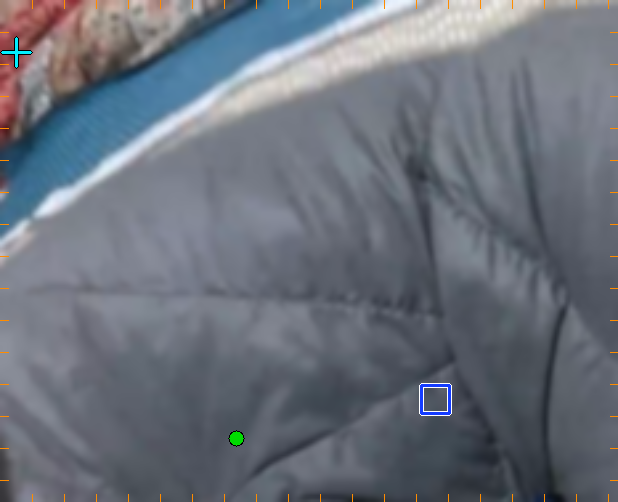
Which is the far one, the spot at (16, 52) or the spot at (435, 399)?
The spot at (16, 52).
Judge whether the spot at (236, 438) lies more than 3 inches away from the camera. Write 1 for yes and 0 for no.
1
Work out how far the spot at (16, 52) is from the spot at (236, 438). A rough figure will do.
I'd say 52 inches.
